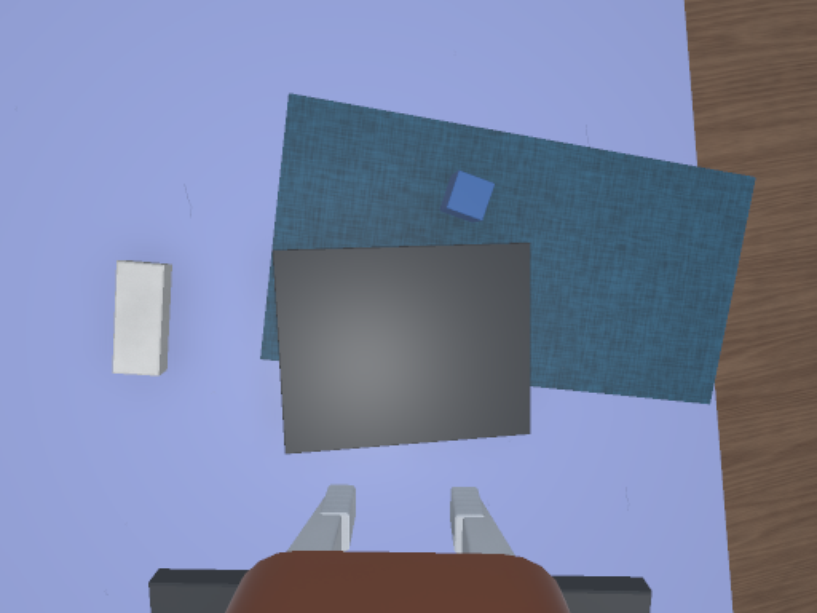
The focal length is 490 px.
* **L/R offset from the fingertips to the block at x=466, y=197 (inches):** right 2
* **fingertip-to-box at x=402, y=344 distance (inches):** 8
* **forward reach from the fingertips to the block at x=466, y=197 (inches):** 9
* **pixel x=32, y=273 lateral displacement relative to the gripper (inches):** left 11
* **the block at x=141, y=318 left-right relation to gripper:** left
